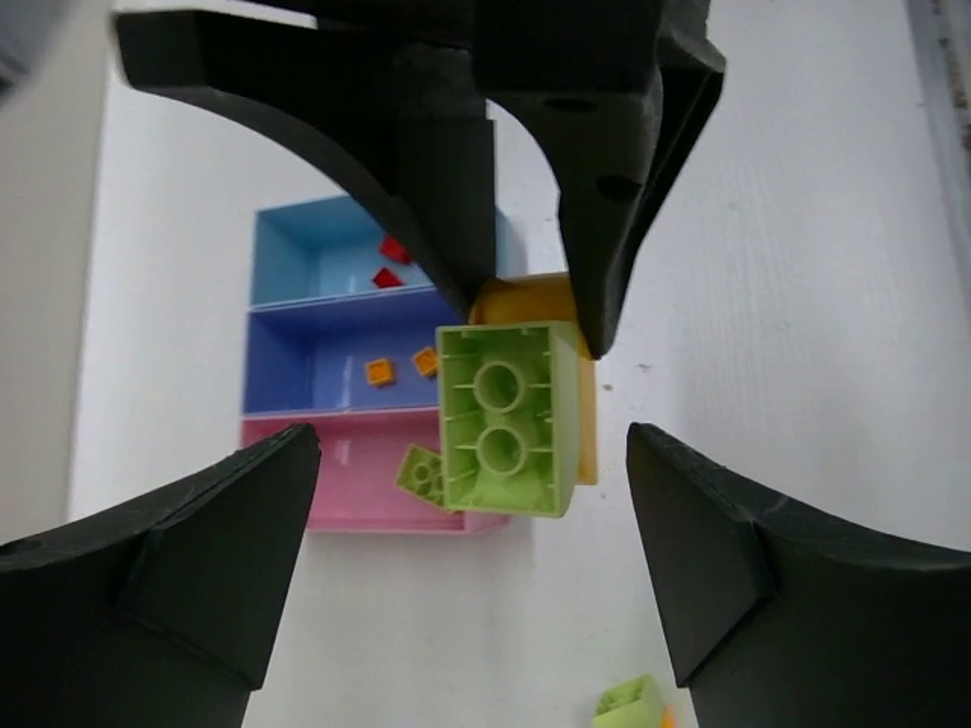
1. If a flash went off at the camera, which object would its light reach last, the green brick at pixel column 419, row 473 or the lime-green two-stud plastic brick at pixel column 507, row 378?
the green brick
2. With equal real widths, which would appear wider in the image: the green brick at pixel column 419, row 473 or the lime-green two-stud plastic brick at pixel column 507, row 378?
the lime-green two-stud plastic brick
